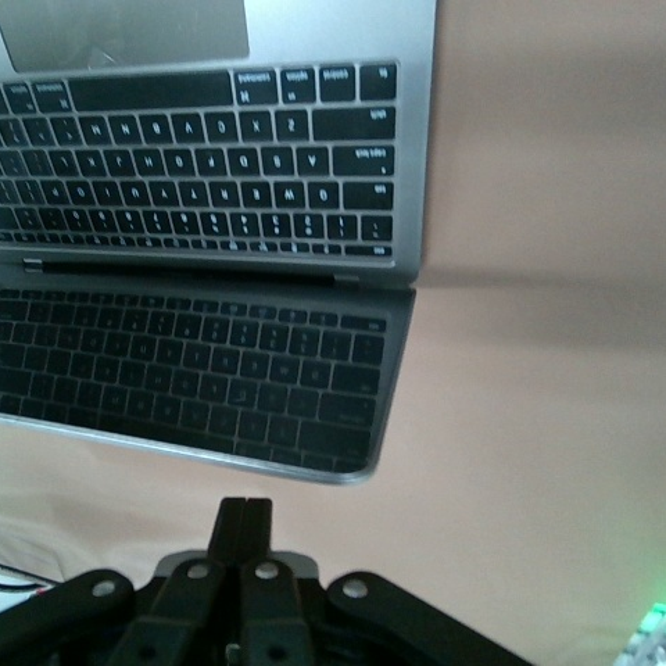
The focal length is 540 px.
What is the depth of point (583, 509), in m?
0.386
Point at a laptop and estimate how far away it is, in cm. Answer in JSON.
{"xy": [186, 179], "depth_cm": 29.9}
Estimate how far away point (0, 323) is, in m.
0.320
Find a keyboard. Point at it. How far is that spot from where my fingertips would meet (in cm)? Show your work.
Where the fingertips would meet: pixel (248, 530), depth ≈ 16.4 cm
Keyboard: pixel (250, 163), depth ≈ 28.4 cm
Ahead = object depth - fingertip depth = 28.4 - 16.4 = 12.0 cm
Right of the fingertips ≈ -0.7 cm
Down from the fingertips ≈ -15.1 cm
Total distance = sqrt(ahead^2 + right^2 + down^2) = sqrt(12.0^2 + (-0.7)^2 + (-15.1)^2) = 19.3 cm
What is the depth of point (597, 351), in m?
0.308
